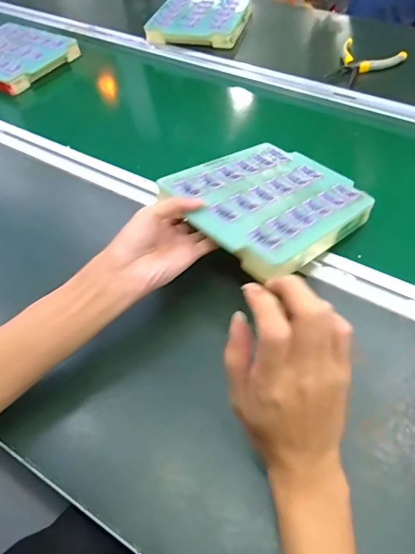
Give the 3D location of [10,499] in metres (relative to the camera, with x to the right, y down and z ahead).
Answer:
(-0.313, 0.360, 0.742)

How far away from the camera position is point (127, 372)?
462 millimetres

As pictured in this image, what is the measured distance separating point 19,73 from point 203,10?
37.8 centimetres

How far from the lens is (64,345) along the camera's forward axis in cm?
38.5

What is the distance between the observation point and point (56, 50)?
848 mm

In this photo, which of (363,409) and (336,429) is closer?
(336,429)

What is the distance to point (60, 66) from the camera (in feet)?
2.786

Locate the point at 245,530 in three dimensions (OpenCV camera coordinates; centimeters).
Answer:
(3.1, 19.1, 32.5)

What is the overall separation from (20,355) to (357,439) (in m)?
0.302

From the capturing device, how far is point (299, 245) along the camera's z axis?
41.1 cm

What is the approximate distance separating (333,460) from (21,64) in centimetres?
85.4

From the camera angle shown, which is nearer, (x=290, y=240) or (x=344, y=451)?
(x=344, y=451)

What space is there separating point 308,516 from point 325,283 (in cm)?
24.9

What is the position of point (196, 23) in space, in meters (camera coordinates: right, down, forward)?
(-0.017, -0.500, 0.821)

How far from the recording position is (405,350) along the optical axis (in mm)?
397

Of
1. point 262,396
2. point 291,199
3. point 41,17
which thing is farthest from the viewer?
point 41,17

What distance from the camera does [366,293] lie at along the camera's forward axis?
0.448m

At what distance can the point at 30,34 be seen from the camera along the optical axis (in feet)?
2.908

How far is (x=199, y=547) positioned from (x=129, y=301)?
205 millimetres

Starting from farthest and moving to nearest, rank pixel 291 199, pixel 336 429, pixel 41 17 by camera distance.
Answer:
pixel 41 17 → pixel 291 199 → pixel 336 429

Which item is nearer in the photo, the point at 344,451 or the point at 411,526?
the point at 411,526

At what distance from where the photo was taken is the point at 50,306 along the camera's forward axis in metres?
0.391

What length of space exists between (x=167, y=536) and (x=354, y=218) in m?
0.361
